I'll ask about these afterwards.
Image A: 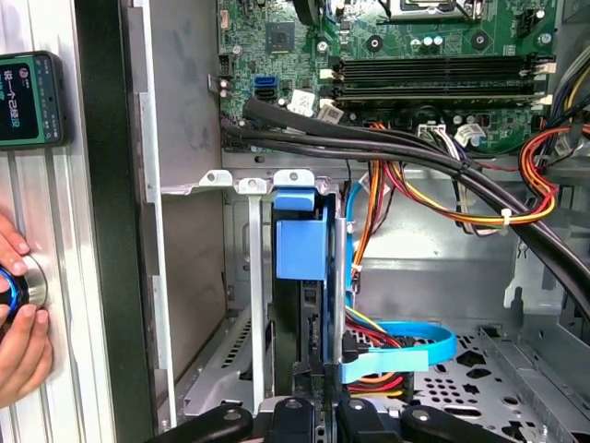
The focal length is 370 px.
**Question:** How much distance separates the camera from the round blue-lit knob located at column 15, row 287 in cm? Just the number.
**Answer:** 33.6

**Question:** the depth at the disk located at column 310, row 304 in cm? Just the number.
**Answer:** 16.7

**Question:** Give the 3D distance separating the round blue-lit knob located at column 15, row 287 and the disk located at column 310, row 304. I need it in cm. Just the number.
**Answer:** 31.7

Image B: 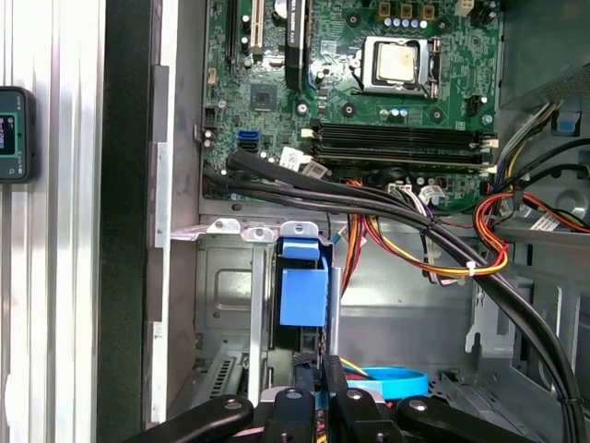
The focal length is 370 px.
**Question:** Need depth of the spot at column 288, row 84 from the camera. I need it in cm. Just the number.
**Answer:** 26.9

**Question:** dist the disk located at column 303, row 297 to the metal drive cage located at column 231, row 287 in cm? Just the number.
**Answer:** 16.6

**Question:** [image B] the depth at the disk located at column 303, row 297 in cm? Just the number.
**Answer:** 16.6

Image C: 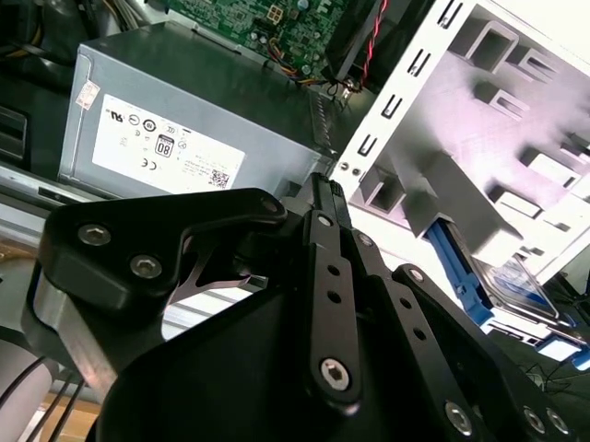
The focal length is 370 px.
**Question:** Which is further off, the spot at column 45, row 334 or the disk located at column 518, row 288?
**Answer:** disk located at column 518, row 288

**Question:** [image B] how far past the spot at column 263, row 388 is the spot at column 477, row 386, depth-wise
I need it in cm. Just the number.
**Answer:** 14.0

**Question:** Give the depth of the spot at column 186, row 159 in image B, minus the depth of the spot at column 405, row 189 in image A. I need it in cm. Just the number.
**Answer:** 4.4

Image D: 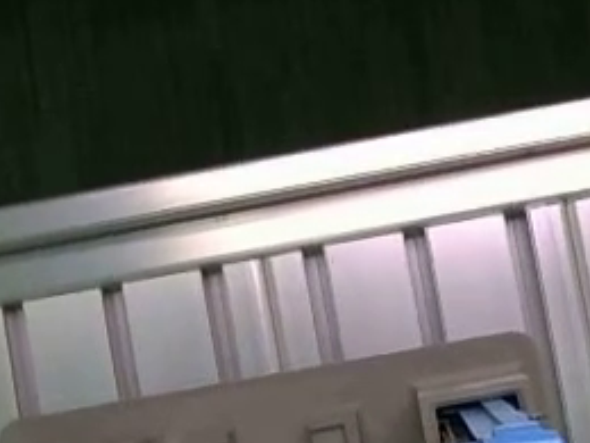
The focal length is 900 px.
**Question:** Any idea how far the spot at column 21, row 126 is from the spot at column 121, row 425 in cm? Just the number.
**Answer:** 94.4

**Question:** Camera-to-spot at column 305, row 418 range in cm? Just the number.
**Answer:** 33.2

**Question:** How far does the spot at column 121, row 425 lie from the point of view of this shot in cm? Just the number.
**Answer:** 34.3

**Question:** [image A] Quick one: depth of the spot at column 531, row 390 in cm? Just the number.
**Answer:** 21.7

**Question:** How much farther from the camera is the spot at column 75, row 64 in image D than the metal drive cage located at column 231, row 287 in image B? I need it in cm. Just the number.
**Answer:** 90.0

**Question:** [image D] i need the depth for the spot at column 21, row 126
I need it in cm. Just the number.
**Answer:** 122.0

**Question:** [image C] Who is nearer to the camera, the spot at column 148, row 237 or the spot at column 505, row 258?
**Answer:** spot at column 148, row 237

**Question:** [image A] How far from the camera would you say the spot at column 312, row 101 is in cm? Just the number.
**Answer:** 21.6

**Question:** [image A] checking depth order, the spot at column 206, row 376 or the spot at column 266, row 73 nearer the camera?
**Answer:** spot at column 206, row 376

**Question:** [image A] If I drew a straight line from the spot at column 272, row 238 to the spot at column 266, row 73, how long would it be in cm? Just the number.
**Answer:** 17.1

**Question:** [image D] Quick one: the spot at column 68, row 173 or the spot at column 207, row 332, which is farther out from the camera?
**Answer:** spot at column 68, row 173

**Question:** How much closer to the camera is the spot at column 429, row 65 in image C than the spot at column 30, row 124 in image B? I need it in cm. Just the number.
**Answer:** 14.0

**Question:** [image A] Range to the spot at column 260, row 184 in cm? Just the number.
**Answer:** 15.5

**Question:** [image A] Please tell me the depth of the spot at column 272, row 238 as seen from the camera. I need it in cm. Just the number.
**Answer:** 16.5

